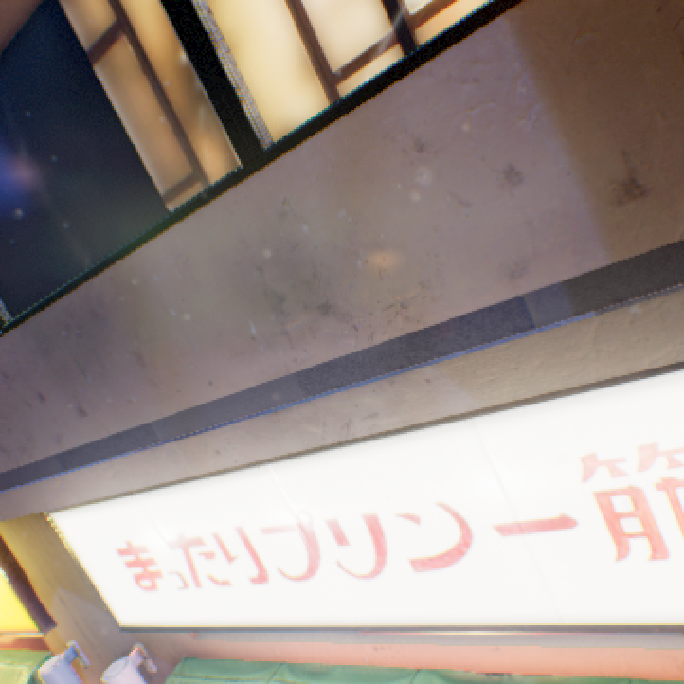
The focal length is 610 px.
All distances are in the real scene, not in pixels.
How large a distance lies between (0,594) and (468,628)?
5.55 metres

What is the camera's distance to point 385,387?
9.54ft

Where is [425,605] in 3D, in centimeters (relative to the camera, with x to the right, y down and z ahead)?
(49, 156, 349)

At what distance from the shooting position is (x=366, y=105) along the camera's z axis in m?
2.46

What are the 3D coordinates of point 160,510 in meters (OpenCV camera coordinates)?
(-1.35, 1.26, 4.38)

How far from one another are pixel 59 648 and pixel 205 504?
166 inches

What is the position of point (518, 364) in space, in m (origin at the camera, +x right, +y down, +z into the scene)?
(0.73, 0.10, 2.55)

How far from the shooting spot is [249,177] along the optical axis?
297cm

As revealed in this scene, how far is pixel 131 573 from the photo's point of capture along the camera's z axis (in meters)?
4.93

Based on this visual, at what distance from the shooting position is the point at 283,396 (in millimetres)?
3236

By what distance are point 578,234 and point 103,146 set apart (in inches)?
124

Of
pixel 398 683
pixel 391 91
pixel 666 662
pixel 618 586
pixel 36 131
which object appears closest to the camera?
pixel 391 91

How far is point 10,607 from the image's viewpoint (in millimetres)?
6465

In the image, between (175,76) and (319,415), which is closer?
(319,415)

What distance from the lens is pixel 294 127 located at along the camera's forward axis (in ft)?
10.9

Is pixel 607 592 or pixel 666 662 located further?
pixel 666 662

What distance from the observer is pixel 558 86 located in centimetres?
213

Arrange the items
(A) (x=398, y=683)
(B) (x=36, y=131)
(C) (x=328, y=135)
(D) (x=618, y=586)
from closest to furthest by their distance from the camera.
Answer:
(C) (x=328, y=135) → (D) (x=618, y=586) → (A) (x=398, y=683) → (B) (x=36, y=131)

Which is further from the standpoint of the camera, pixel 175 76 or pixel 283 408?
pixel 175 76

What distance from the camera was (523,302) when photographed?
2.45 m

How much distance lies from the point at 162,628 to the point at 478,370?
13.1 feet

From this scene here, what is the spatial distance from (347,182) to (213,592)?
10.9ft

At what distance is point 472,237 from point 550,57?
66 centimetres
